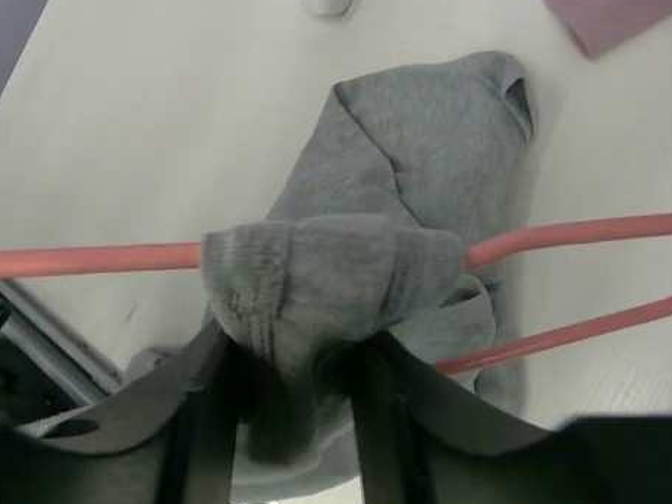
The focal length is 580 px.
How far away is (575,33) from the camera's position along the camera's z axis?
364 mm

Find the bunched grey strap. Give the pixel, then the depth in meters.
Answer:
[324, 278], 0.113 meters

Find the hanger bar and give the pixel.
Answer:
(618,229)

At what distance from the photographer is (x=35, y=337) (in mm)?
494

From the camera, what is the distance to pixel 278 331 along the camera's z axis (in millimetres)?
116

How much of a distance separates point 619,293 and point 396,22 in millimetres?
234

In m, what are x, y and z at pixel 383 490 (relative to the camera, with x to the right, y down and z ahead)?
(0.006, 0.033, 0.079)

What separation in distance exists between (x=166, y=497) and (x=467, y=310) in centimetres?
27.7

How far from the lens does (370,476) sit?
0.308ft

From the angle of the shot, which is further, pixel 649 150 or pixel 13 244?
pixel 13 244

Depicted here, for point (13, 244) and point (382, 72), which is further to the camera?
point (13, 244)

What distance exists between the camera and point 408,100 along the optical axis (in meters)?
0.399

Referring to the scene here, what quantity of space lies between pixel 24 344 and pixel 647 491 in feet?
1.781

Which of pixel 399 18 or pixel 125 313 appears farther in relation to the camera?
pixel 125 313

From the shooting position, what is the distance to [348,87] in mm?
416

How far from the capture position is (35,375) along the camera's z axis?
0.472 m

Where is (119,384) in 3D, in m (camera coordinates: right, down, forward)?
(-0.177, 0.108, 0.459)

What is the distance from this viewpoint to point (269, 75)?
1.463 feet

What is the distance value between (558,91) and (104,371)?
39.7 centimetres
